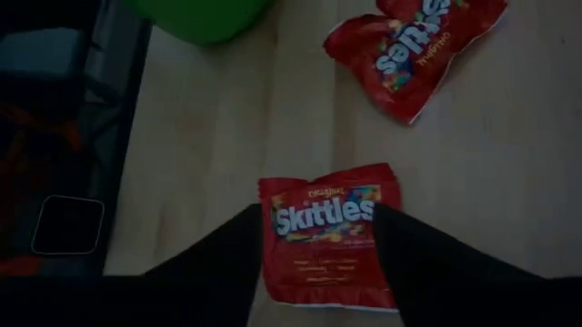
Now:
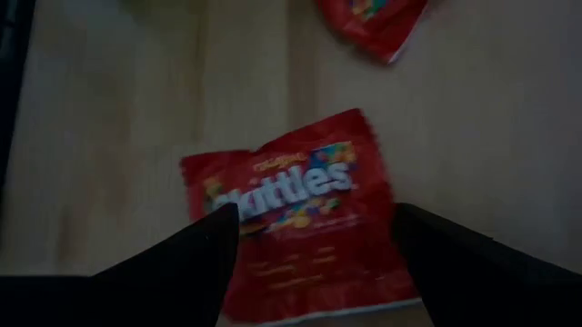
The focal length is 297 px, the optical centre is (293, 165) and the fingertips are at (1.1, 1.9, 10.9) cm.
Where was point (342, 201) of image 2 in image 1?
[367, 228]
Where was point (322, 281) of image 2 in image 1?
[343, 282]
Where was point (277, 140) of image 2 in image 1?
[328, 176]
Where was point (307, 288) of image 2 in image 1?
[332, 285]
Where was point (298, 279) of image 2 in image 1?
[327, 278]
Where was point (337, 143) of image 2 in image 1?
[370, 186]
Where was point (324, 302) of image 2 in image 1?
[342, 299]
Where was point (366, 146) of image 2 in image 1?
[391, 191]
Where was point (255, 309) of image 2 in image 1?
[294, 293]
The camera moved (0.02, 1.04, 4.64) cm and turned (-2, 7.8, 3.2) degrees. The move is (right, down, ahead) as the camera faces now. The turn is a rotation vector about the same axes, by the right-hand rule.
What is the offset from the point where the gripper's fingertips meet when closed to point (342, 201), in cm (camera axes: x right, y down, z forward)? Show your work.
In image 1: (367, 228)
Lens distortion: small
With the camera's turn undone = (367, 228) rotated by (2, -7.8, -3.2) degrees = (328, 213)
Shift in x = 328 - 342 = -14 px
Pixels from centre = 328 - 293 = 35 px
Depth = (focal length * move right - pixels from centre * move ahead) / shift = (297 * 0.02 - 35 * 4.64) / (-14) = (5.94 - 162.4) / (-14) = -156.46 / (-14) = 11.2 cm
Right of the camera = (x - centre x) * depth / focal length = (342 - 293) * 11.2 / 297 = 1.8 cm
Down from the camera = (y - centre y) * depth / focal length = (201 - 165) * 11.2 / 297 = 1.4 cm
Offset = (right, down, depth) - fingertips = (1.8, 1.4, 11.2) - (1.1, 1.9, 10.9) = (0.7, -0.5, 0.3) cm
If I closed now, would that point be between the fingertips? yes
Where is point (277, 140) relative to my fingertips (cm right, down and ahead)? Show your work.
In image 1: (328, 176)
Lens distortion: small
With the camera's turn undone = (328, 176) rotated by (2, -7.8, -3.2) degrees = (288, 165)
Shift in y = 165 - 140 = 25 px
Pixels from centre = 165 - 165 = 0 px
Depth = (focal length * move down - pixels from centre * move ahead) / shift = (297 * 1.04 - 0 * 4.64) / 25 = (308.88 - 0) / 25 = 308.88 / 25 = 12.4 cm
Right of the camera = (x - centre x) * depth / focal length = (277 - 293) * 12.4 / 297 = -0.7 cm
Down from the camera = (y - centre y) * depth / focal length = (140 - 165) * 12.4 / 297 = -1.0 cm
Offset = (right, down, depth) - fingertips = (-0.7, -1.0, 12.4) - (1.1, 1.9, 10.9) = (-1.8, -2.9, 1.5) cm
If I closed now, would that point be between the fingertips? no
